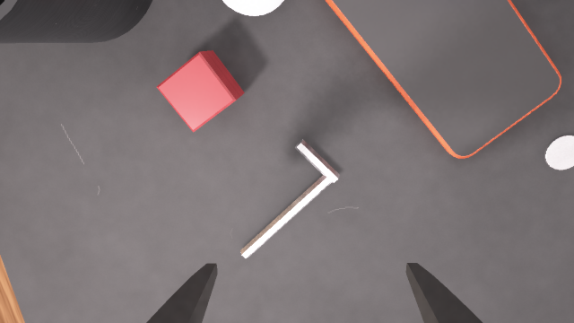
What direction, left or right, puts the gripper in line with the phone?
right
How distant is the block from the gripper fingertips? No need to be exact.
4 inches
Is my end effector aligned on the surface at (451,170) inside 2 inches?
no
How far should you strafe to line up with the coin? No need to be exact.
right: 6 inches
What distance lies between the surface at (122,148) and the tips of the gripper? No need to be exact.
6 inches
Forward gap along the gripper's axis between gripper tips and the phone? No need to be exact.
2 inches
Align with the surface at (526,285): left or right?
right
